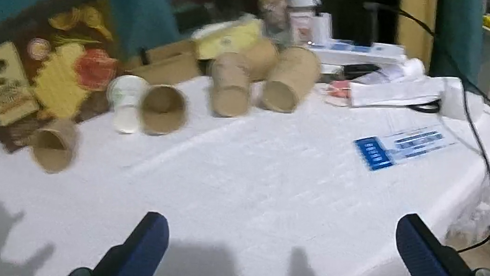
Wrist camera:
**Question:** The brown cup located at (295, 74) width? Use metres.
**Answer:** about 0.057 metres

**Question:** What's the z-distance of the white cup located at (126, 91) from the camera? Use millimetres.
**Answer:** about 404 millimetres

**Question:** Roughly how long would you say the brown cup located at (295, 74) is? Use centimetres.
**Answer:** about 10.1 centimetres

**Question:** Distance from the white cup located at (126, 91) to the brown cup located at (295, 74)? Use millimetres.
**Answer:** about 264 millimetres

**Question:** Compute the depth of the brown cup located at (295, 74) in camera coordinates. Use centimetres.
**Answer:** about 37.8 centimetres

